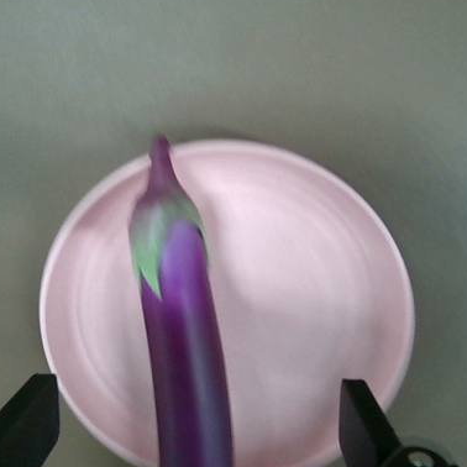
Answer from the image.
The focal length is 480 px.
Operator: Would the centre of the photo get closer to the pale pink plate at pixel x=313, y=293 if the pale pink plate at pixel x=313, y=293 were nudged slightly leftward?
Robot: yes
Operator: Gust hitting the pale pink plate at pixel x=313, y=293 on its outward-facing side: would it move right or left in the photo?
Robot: left
